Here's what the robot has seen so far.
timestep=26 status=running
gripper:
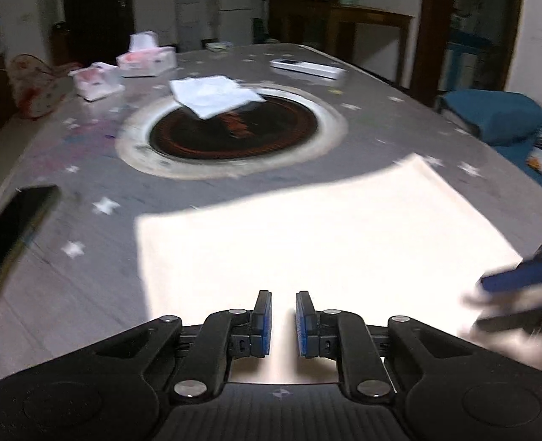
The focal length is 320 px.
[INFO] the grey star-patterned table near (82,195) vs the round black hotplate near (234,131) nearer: the grey star-patterned table
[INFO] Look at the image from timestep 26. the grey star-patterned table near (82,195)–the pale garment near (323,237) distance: 25 cm
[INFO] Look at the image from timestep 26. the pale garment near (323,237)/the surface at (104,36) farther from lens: the surface at (104,36)
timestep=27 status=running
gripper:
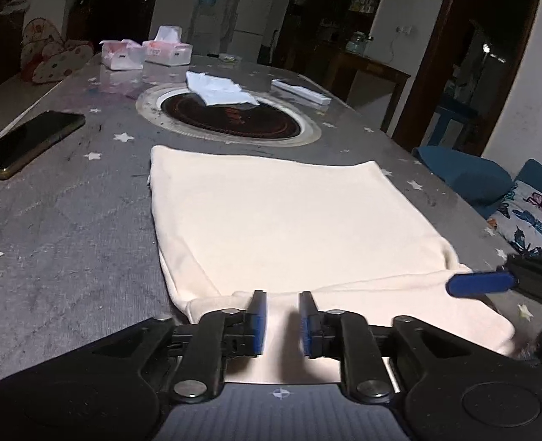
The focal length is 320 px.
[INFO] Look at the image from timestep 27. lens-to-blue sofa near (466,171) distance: 115 cm
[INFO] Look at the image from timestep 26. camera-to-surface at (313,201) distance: 26 cm
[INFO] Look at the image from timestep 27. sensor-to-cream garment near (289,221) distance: 27 cm
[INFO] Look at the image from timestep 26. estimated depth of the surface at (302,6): 197 cm
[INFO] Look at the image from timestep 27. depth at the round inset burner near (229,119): 47 cm
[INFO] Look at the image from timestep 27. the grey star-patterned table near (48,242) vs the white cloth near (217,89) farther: the white cloth
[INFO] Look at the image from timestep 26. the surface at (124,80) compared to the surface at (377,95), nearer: the surface at (377,95)
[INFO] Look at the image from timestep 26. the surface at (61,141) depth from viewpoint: 40 cm
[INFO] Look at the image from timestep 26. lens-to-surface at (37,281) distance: 20 cm
